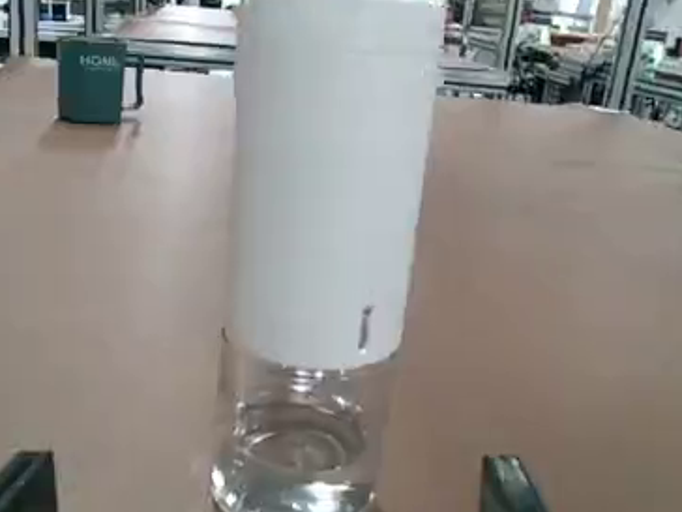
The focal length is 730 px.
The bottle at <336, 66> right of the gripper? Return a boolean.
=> True
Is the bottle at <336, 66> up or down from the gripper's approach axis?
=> Up
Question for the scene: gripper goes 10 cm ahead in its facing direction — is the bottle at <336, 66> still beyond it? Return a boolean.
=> False
